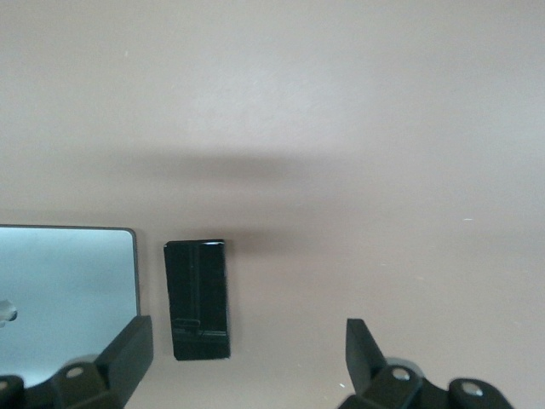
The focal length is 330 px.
| the phone depth along approach from the fingertips | 23.8 cm |
| left or right from the fingertips to the phone | left |
